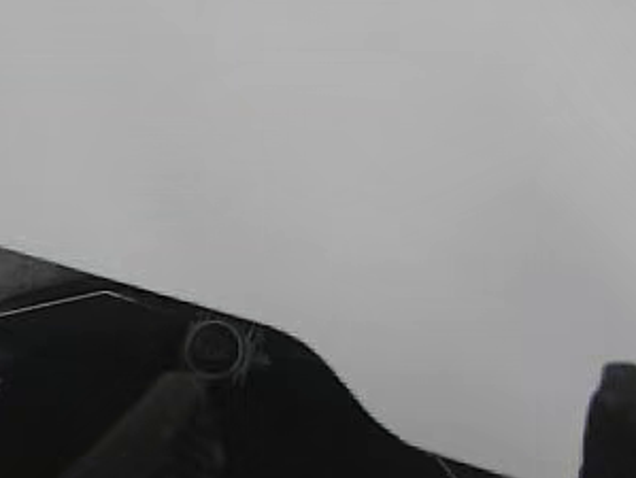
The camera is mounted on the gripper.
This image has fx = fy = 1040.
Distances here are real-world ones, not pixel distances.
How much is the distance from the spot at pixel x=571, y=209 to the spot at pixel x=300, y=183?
9.2 cm
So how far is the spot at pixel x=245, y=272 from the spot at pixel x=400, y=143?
6.9 cm
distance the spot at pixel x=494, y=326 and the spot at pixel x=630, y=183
6.5 cm
